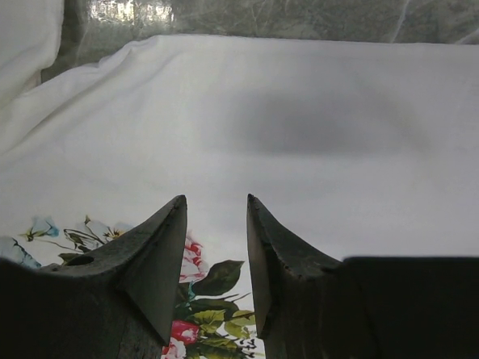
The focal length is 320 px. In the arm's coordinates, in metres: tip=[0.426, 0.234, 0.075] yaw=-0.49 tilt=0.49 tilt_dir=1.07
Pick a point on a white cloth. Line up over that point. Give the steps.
White cloth: at (13, 10)
Spot straight below the gripper: (219, 159)
Offset right in the picture ≈ -0.107 m
Offset up in the picture ≈ 0.087 m
Picture right, in the arm's axes = (cos(yaw), sin(yaw)) = (cos(-0.49), sin(-0.49)) = (0.882, -0.471)
Picture up, in the arm's axes = (-sin(yaw), cos(yaw)) = (0.471, 0.882)
Move = offset right × picture right + offset up × picture up = -0.107 × (0.882, -0.471) + 0.087 × (0.471, 0.882) = (-0.053, 0.127) m
Target = tip + move = (0.426, 0.234) + (-0.053, 0.127) = (0.373, 0.361) m
Length of the move = √((-0.053)² + 0.127²) = 0.138 m
Already lined up (within 0.02 m)? 0.138 ≥ 0.02, so no
